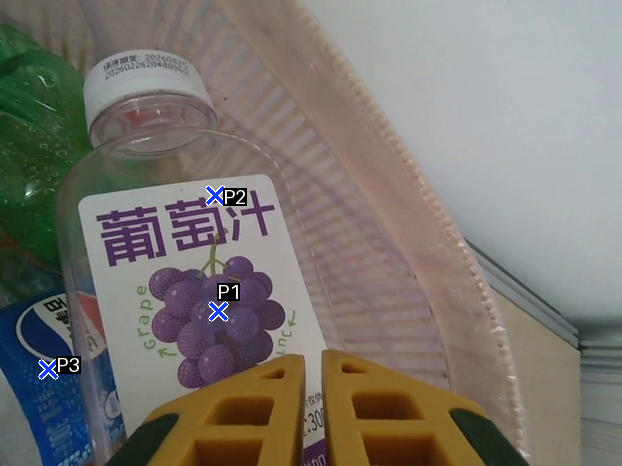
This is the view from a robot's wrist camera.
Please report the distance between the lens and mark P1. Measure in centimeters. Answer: about 9.5 cm
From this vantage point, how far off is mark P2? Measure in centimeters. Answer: about 10.4 cm
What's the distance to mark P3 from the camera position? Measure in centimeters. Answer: about 10.7 cm
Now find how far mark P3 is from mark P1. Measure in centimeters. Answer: about 5.6 cm
